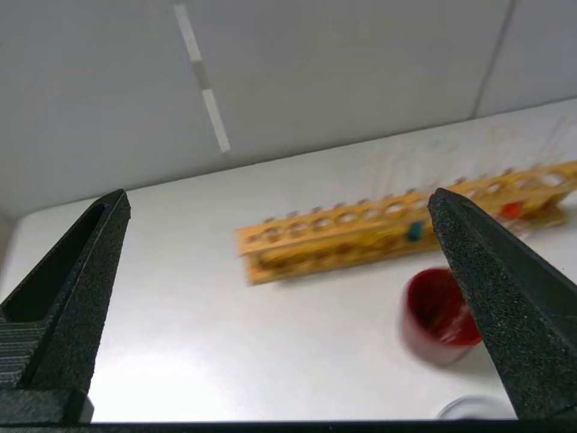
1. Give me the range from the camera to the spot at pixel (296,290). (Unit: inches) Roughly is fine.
20 inches
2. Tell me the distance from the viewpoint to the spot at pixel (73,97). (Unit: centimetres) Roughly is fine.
50 centimetres
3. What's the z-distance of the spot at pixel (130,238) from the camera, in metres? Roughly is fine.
0.61 metres
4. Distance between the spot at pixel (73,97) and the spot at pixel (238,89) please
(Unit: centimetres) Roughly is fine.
23 centimetres
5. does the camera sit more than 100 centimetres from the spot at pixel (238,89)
no
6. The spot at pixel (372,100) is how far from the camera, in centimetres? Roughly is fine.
59 centimetres
